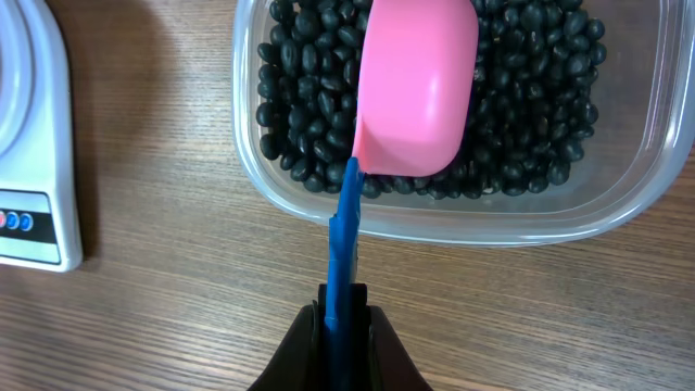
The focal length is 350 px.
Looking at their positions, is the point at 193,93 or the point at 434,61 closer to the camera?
the point at 434,61

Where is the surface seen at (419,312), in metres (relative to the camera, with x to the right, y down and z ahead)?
(0.045, 0.070, 0.209)

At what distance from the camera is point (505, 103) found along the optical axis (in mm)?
163

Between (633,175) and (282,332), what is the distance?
20.6 centimetres

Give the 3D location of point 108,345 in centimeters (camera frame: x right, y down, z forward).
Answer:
(-18.7, 12.0, 27.6)

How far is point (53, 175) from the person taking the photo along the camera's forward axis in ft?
0.796

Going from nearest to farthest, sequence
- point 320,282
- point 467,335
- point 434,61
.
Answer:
1. point 434,61
2. point 467,335
3. point 320,282

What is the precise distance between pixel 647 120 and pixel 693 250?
10.3 cm

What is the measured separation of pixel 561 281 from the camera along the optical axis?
7.38 inches

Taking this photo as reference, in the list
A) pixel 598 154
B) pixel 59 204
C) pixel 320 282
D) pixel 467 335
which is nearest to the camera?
pixel 598 154

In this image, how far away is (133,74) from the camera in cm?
24.3

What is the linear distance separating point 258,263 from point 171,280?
73mm

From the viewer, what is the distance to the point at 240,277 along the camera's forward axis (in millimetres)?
238

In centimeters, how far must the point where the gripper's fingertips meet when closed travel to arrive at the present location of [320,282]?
13.1

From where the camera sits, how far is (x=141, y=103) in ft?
0.801

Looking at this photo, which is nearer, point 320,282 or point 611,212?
point 611,212

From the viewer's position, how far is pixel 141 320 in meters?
0.264

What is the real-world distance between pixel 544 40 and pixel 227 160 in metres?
0.187

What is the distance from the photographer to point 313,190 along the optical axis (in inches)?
5.85

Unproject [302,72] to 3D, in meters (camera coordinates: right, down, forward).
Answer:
(-0.018, -0.052, 0.149)

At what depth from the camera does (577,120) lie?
15.2 centimetres

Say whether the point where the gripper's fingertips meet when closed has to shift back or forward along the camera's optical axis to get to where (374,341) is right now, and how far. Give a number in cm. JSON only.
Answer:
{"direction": "back", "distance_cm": 2.3}

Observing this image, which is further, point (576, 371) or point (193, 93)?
point (193, 93)

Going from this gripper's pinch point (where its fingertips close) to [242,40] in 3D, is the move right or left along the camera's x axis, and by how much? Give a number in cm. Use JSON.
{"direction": "left", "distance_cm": 4.1}

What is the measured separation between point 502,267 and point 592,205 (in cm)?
8.1

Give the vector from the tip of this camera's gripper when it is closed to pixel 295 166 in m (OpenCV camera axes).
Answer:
(-0.020, -0.047, 0.054)

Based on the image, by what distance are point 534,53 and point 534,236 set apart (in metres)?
0.083
